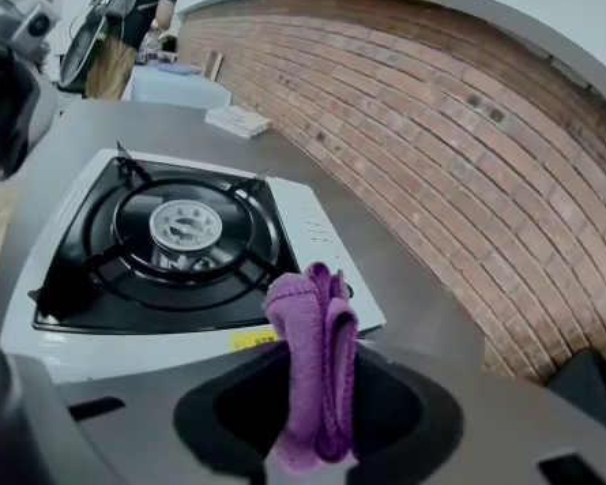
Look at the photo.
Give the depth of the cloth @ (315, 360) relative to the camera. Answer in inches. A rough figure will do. 3in
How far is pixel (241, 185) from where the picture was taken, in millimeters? 261mm
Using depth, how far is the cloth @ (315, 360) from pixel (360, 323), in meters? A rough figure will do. 0.12m
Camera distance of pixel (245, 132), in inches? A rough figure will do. 25in
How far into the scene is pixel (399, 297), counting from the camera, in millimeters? 390mm
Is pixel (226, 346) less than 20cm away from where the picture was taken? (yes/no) Yes
